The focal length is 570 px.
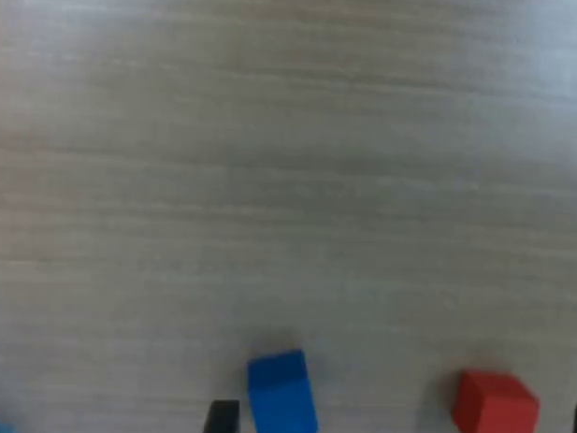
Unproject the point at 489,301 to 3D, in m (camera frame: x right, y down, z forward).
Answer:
(0.090, 0.038, 0.259)

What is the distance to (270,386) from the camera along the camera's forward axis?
9.12 inches

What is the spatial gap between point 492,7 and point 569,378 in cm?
17.1

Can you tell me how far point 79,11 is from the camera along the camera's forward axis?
0.219 meters

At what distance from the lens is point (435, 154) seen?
243 mm

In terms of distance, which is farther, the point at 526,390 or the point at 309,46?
the point at 526,390

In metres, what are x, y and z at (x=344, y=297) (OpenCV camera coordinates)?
(0.025, 0.036, 0.252)

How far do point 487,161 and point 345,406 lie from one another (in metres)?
0.126

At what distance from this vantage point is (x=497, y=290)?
0.849 ft

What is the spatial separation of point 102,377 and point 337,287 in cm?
10.9

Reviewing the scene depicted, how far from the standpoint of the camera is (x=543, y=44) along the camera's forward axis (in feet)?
0.781

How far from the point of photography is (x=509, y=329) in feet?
0.863

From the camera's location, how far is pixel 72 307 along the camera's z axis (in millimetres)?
242

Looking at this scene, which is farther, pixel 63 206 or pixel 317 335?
pixel 317 335

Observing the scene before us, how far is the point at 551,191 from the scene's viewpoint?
25.2cm

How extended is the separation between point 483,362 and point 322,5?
0.567 feet

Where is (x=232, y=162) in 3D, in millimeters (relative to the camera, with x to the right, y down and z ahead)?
(-23, -22, 236)

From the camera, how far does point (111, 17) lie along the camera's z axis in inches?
8.68

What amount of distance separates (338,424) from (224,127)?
0.144m

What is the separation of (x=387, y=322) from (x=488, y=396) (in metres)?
0.050

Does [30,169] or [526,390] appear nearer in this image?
[30,169]
